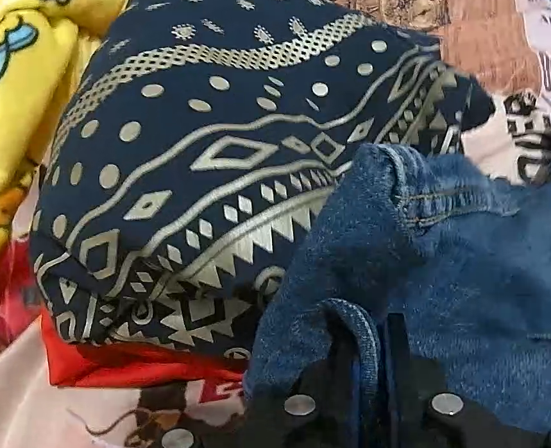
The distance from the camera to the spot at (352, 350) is 90 mm.
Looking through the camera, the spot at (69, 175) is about 129 mm away.
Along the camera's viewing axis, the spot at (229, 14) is 184 mm out.
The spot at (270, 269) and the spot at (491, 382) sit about 85 mm from each other.
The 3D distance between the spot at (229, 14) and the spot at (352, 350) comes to 174 mm.
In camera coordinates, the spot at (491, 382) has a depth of 112 mm.
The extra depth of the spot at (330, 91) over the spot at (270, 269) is 76 mm.
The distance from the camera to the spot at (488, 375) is 114 mm.
